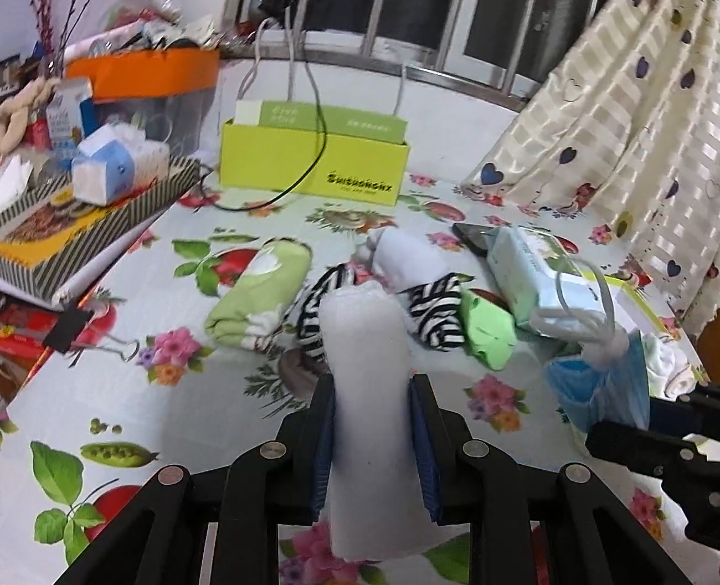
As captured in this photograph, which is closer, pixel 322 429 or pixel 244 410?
pixel 322 429

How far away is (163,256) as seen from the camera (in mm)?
303

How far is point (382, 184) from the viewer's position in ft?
1.586

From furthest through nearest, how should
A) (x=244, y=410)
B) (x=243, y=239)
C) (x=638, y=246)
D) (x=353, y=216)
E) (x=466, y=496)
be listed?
(x=638, y=246) > (x=353, y=216) > (x=243, y=239) > (x=244, y=410) > (x=466, y=496)

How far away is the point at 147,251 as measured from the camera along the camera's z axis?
30.3cm

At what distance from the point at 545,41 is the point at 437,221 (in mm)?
564

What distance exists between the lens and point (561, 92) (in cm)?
49.8

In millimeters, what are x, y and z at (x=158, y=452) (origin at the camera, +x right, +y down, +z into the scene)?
(-120, 93, 159)

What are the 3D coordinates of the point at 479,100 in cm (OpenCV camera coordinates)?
(22.9, -37.3, 55.5)

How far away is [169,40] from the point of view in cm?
36.1

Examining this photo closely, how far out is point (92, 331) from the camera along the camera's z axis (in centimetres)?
21.2

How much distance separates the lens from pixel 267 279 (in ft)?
0.823

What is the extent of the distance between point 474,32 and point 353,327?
29.03 inches

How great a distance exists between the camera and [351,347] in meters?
0.115

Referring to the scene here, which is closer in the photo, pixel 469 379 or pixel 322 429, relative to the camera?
pixel 322 429

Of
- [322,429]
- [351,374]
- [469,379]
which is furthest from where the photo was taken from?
[469,379]

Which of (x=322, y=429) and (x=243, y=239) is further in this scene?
(x=243, y=239)

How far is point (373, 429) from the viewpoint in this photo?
0.101 m

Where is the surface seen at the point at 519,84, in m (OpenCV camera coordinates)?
(0.332, -0.442, 0.564)

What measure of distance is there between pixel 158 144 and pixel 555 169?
28.23 inches

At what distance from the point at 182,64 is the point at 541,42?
0.742 meters

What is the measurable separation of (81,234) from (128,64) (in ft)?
1.051

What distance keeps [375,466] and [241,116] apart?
0.461 metres
